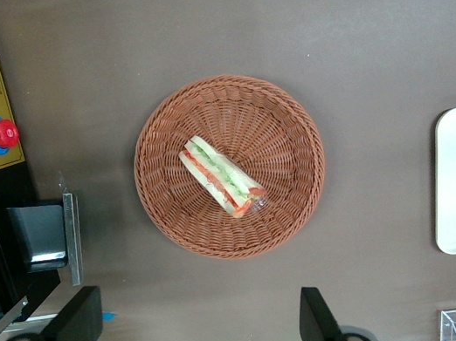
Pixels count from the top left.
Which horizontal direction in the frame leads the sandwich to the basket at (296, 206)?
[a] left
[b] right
b
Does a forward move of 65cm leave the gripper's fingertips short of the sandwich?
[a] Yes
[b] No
b
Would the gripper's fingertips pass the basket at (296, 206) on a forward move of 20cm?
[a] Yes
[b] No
b
